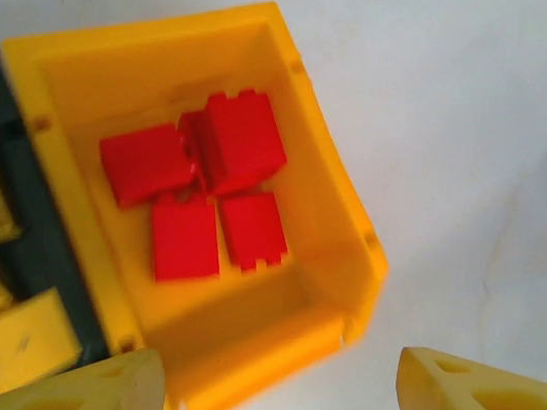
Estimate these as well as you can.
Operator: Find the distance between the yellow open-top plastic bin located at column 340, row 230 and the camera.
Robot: Roughly 197 mm.
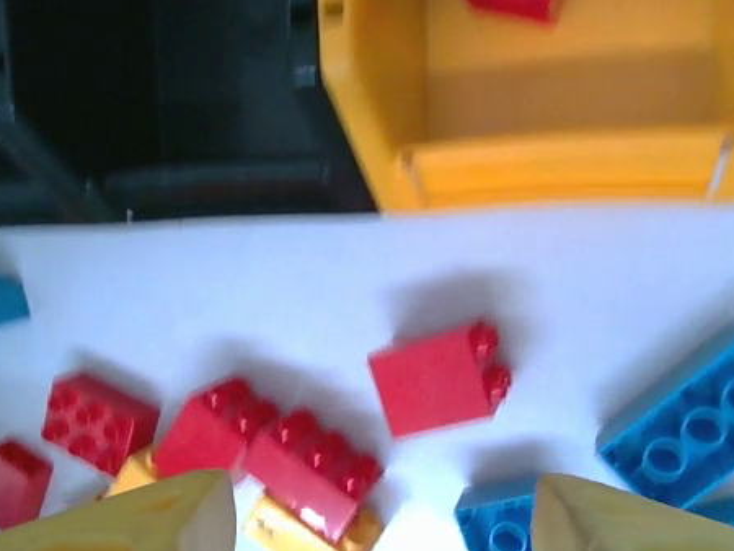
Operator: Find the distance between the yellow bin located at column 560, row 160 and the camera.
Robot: Roughly 193 mm.
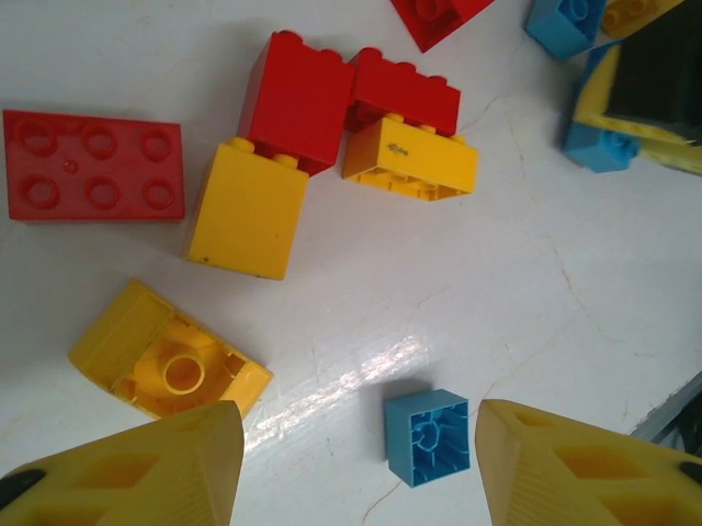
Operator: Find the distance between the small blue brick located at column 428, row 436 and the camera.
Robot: Roughly 196 mm.
